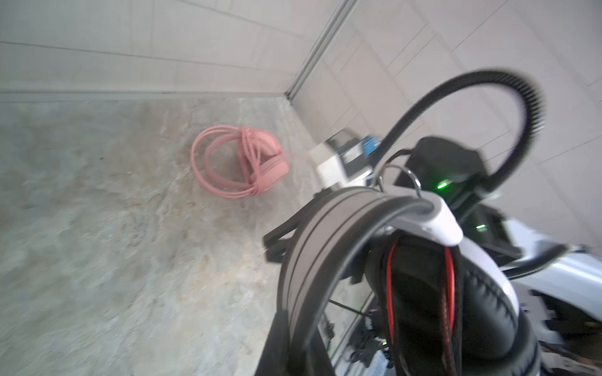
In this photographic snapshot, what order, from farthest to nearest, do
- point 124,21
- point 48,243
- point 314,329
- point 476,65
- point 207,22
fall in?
point 476,65, point 207,22, point 124,21, point 48,243, point 314,329

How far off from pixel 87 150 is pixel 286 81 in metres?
0.659

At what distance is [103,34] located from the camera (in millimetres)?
394

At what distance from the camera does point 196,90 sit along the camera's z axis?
0.615 metres

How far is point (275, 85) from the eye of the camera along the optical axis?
31.63 inches

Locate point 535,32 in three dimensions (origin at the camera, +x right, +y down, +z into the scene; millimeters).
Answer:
(524, -336, 452)

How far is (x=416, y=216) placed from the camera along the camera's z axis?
0.337 ft

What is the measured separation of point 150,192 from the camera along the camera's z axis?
420mm

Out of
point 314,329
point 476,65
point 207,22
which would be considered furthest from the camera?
point 476,65

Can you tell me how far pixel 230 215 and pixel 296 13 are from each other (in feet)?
1.829

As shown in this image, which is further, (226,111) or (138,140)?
(226,111)

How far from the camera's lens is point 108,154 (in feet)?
1.338

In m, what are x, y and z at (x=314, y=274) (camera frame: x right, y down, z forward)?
(0.008, 0.025, 0.075)

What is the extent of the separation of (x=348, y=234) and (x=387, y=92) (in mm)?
735

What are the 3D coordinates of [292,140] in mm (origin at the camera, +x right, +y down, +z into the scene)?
(6, -197, 744)

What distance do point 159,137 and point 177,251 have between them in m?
0.252

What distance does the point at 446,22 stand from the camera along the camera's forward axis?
532 mm

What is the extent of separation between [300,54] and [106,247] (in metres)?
0.759

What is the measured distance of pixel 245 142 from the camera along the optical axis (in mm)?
514

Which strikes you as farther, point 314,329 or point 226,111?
point 226,111

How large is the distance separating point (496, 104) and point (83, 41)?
2.968 ft

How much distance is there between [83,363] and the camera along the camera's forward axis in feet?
0.925
